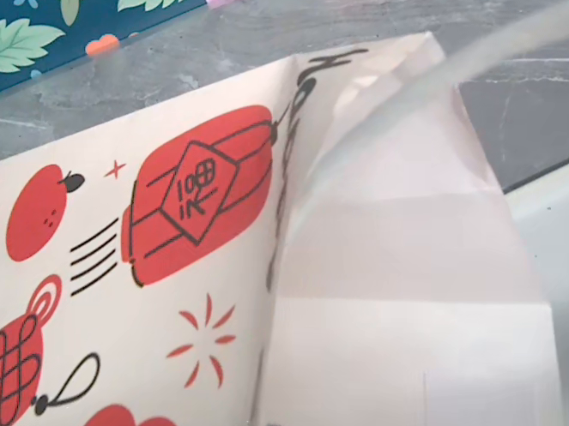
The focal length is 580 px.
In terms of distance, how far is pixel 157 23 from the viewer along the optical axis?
52.4cm

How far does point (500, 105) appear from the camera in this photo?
1.177ft

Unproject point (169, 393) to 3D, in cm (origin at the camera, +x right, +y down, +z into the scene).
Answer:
(-2.7, 3.8, 13.9)

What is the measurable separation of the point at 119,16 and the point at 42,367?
1.328 feet

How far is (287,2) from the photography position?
469mm

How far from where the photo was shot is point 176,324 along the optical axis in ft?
0.49

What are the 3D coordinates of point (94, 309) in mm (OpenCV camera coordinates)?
(-57, 26, 175)

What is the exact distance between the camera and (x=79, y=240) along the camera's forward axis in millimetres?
202

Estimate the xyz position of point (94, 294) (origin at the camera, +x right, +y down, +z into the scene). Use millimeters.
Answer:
(-59, 22, 179)

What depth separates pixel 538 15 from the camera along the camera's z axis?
0.37 metres

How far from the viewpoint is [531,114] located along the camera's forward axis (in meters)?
0.35

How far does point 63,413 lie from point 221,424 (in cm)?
5.8

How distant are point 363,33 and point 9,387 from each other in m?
0.34

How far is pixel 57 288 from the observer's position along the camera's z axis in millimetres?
195

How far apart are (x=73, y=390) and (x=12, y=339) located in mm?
50

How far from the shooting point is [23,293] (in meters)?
0.21
